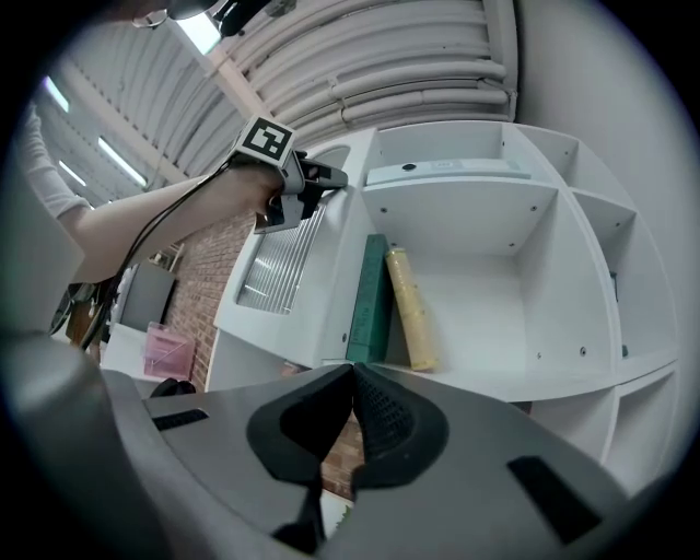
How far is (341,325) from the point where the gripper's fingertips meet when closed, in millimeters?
162

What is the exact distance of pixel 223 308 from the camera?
31.7 centimetres

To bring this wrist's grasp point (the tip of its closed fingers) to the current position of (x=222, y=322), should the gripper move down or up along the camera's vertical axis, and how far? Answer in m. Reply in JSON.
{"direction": "down", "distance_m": 0.040}

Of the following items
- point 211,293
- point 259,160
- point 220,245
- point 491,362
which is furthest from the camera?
point 220,245

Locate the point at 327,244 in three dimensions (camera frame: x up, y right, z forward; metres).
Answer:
(0.056, -0.040, 0.260)

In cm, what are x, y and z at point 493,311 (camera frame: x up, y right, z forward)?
(-8.0, 35.6, 34.0)

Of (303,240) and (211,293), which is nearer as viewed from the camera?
(303,240)

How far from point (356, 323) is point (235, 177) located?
296 mm

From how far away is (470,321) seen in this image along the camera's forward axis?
35.5 cm

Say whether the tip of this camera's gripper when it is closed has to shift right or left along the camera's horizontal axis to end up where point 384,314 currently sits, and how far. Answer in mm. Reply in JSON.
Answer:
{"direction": "right", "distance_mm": 76}

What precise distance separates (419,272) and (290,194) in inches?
14.96

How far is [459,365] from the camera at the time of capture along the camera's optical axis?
1.071 ft

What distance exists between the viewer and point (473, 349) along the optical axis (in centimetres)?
32.8

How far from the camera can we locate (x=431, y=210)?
0.32m

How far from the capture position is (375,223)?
1.316ft

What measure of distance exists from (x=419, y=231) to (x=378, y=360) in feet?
1.05

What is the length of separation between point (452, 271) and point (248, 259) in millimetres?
525

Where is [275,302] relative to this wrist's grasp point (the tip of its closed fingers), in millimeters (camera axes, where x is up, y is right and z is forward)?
(13, -129, 165)

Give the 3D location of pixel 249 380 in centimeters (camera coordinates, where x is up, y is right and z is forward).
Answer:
(-28.7, -29.3, 38.4)

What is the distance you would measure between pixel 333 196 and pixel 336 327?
0.814ft

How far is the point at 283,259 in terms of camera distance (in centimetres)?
30.5

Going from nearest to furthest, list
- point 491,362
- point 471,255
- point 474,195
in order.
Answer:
point 474,195
point 491,362
point 471,255

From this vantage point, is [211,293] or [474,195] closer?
[474,195]

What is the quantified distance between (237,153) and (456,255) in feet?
1.75

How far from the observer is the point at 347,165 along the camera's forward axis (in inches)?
13.85

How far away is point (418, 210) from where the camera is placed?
0.33m

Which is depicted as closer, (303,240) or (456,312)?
(303,240)
